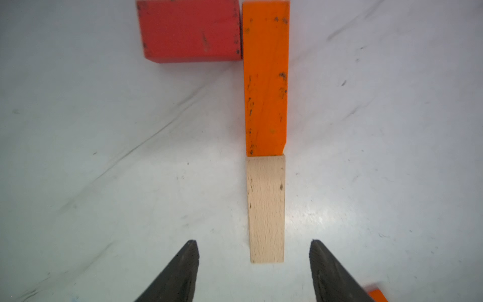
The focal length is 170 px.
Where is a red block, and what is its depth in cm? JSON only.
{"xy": [190, 30], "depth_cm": 9.6}
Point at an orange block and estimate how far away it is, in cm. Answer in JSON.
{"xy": [265, 15], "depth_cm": 9.4}
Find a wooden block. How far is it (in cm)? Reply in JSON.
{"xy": [265, 168], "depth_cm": 11.8}
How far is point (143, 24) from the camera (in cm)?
9.5
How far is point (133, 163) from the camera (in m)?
0.129
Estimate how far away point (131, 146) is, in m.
0.126
